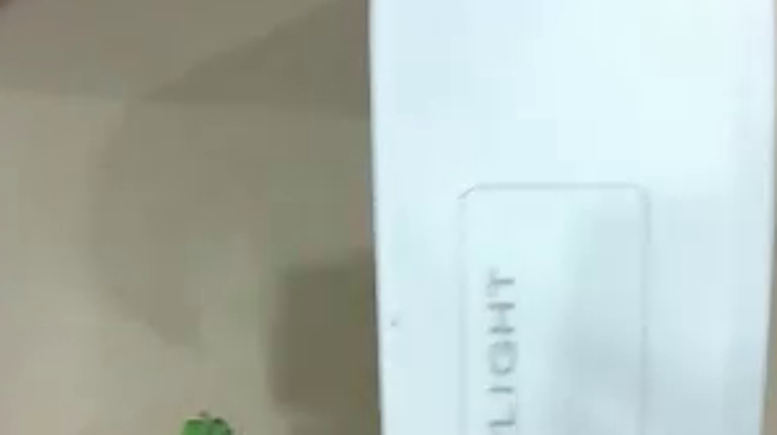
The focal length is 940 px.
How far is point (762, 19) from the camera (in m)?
0.103
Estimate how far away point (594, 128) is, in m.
0.105
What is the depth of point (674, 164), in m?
0.105
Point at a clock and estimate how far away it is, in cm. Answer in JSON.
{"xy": [573, 177], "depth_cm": 10.5}
